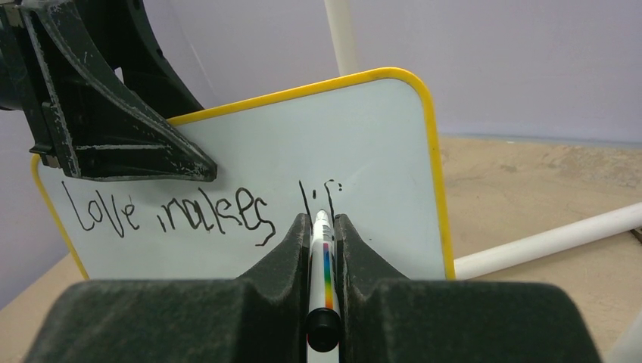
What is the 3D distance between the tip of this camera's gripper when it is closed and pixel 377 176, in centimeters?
7.5

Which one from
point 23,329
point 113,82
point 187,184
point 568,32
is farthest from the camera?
point 23,329

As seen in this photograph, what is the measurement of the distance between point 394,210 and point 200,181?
144mm

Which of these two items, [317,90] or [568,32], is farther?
[568,32]

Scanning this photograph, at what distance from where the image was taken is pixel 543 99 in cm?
51.3

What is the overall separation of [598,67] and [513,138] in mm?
146

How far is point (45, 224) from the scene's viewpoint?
0.612 meters

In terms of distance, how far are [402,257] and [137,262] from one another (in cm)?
23.4

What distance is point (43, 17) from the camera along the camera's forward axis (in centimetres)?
15.4

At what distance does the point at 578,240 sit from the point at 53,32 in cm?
47.6

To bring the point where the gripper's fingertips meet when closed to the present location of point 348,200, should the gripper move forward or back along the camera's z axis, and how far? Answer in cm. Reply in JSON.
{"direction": "forward", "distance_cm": 7.0}

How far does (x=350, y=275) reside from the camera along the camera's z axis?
0.267 feet

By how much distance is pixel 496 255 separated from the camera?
36.6 cm

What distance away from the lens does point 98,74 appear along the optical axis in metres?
0.177

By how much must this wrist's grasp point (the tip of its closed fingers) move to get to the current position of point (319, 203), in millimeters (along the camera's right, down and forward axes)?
(-4, -14, 76)

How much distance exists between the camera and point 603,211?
1.307 ft

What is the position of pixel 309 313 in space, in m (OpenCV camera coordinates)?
(-0.005, 0.035, 0.090)

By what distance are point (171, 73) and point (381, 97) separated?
15.4 centimetres

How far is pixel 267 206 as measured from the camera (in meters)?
0.236

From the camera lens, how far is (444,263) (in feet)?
0.700

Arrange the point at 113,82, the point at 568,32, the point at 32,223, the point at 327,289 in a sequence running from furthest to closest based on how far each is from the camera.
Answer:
1. the point at 32,223
2. the point at 568,32
3. the point at 113,82
4. the point at 327,289

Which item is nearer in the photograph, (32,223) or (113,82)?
(113,82)

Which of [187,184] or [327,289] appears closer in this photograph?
[327,289]

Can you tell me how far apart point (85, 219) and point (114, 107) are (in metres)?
0.161

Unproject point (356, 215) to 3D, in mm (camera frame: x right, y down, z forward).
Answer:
(19, 19, 219)

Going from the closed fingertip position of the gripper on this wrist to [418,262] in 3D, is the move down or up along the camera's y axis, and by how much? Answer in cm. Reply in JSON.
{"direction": "down", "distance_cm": 2.5}

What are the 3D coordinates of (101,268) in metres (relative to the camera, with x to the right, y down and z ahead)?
(-0.216, 0.079, 0.311)
